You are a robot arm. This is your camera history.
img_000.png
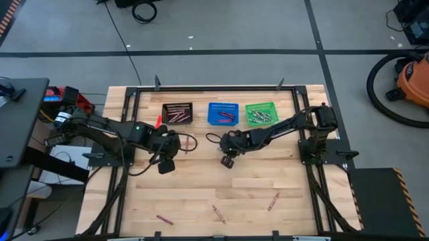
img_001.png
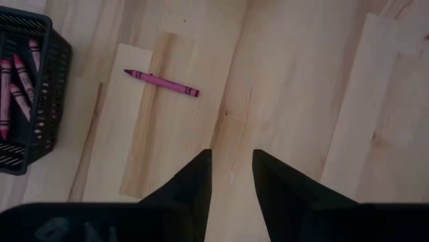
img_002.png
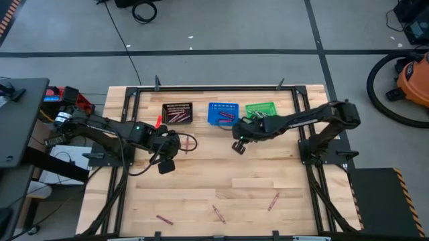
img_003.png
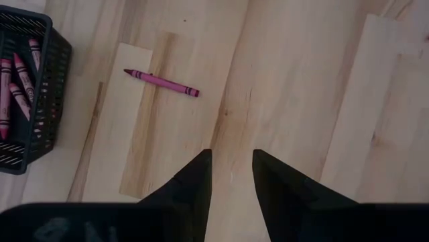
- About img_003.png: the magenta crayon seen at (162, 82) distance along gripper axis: 16 cm
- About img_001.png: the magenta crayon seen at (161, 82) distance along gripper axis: 16 cm
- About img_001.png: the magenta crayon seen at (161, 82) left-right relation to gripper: left
